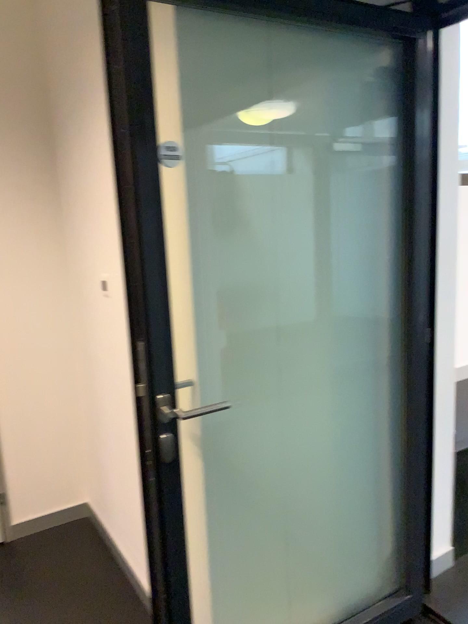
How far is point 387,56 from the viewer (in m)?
1.62

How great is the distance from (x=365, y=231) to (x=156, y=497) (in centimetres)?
104

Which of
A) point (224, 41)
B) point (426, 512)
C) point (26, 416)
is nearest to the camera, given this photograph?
point (224, 41)

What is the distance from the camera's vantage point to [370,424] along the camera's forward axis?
1821mm

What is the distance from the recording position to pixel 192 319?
4.50 feet

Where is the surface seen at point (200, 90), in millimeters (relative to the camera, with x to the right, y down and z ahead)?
(-85, -553, 1334)

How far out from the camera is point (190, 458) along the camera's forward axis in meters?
1.47

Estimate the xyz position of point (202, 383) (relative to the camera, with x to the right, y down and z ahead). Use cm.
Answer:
(-9, 22, 144)

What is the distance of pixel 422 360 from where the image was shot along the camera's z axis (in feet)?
5.92

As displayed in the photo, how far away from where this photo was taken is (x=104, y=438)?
7.19ft

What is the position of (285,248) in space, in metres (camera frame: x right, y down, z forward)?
(0.16, -0.17, 1.54)

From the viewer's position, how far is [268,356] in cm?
156

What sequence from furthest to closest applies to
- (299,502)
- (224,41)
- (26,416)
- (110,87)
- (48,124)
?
(26,416) → (48,124) → (299,502) → (224,41) → (110,87)

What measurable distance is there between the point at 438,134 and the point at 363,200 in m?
0.40

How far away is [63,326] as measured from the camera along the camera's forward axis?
8.52 feet

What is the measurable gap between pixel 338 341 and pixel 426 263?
391 millimetres

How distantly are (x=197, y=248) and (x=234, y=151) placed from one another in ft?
0.95

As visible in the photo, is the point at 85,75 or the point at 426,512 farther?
the point at 426,512

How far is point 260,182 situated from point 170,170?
0.27 metres

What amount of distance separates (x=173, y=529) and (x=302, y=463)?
501 mm

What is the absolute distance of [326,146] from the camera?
1.58m

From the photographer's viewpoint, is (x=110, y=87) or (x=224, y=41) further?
(x=224, y=41)

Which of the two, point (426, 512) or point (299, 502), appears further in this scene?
point (426, 512)
